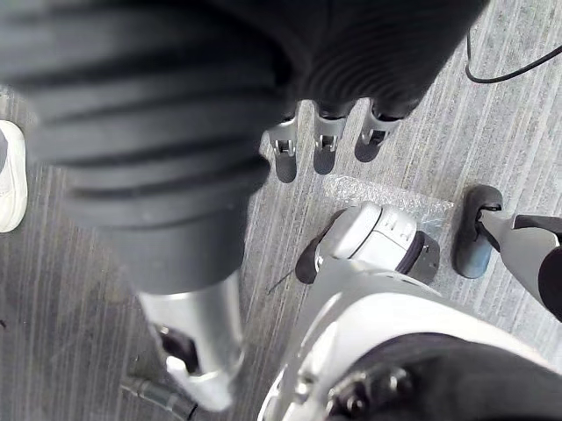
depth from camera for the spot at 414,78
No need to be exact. 75 millimetres
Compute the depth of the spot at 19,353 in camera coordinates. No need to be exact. 773 millimetres
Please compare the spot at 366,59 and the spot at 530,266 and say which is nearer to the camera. the spot at 366,59
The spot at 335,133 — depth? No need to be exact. 153 millimetres
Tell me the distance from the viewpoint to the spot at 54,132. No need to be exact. 43 millimetres
